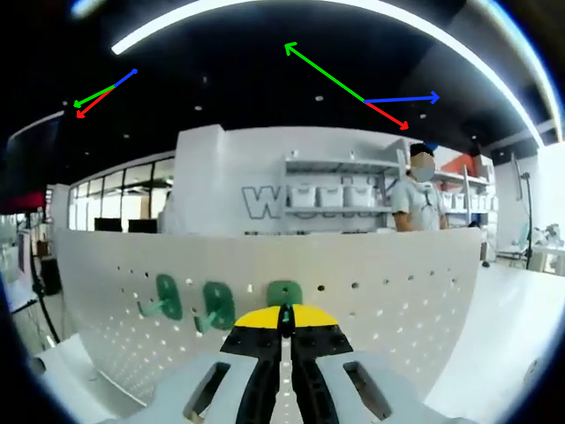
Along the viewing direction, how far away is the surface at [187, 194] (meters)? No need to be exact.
2.4 meters
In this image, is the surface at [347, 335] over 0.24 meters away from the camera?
no
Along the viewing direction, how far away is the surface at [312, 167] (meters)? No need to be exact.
2.3 meters
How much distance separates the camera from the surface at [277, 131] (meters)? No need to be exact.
2.6 meters
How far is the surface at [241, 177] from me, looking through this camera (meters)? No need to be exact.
2.6 meters
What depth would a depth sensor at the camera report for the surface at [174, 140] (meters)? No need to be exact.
2.7 meters
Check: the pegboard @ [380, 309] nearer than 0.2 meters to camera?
yes
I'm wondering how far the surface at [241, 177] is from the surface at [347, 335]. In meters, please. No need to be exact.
2.7 meters
